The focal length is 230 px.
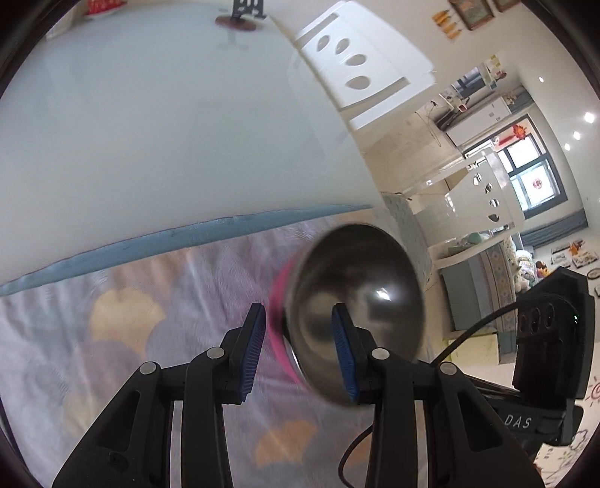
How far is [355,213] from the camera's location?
0.236 meters

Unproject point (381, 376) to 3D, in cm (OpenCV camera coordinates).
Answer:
(2.9, 4.3, 6.8)

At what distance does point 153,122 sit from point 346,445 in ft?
1.154

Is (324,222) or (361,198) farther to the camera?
(361,198)

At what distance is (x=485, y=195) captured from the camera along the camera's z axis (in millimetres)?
669

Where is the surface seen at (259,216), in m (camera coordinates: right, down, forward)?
(-0.031, -0.028, 0.184)

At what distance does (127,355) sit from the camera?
10.5 centimetres

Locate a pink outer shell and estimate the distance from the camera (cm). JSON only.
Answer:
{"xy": [356, 300], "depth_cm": 17.1}

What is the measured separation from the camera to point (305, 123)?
25.8cm

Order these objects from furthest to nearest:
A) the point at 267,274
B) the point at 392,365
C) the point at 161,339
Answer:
the point at 267,274, the point at 161,339, the point at 392,365

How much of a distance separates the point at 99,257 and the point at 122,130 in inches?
4.78

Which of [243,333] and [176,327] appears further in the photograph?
[176,327]

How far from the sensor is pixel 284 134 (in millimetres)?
233

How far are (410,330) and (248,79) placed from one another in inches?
13.27

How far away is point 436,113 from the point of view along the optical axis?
2.986 m

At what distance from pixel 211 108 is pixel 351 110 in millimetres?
276

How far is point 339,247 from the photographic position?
0.152m

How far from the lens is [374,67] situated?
1.037ft
